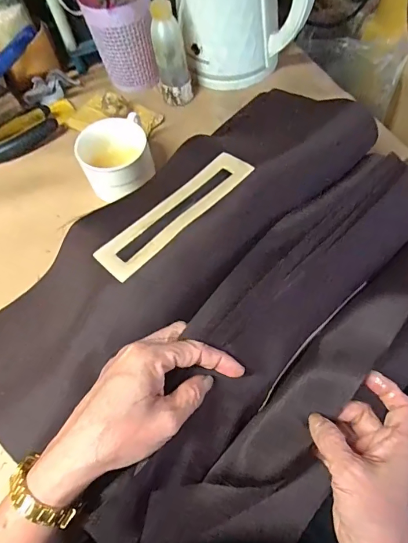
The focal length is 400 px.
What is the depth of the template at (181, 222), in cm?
35.4
